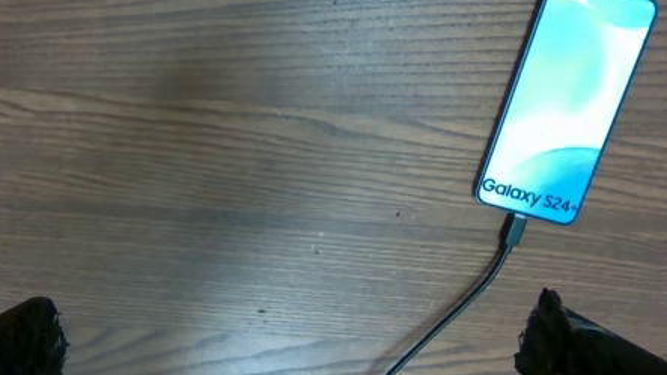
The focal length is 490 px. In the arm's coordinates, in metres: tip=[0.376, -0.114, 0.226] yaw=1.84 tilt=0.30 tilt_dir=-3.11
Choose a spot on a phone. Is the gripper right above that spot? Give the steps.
Phone: at (595, 17)
Going straight down, the gripper lands at: (273, 146)
Gap right in the picture ~ 0.205 m
Gap up in the picture ~ 0.086 m
Picture right, in the arm's axes = (cos(yaw), sin(yaw)) = (cos(1.84), sin(1.84)) = (-0.266, 0.964)
Picture up, in the arm's axes = (-sin(yaw), cos(yaw)) = (-0.964, -0.266)
Move = gap right * picture right + gap up * picture up = 0.205 * (-0.266, 0.964) + 0.086 * (-0.964, -0.266) = (-0.137, 0.175) m
Target = tip + move = (0.376, -0.114) + (-0.137, 0.175) = (0.239, 0.061) m
Length of the move = sqrt((-0.137)**2 + 0.175**2) = 0.222 m
Lined up (within 0.02 m)? 0.222 >= 0.02, so no
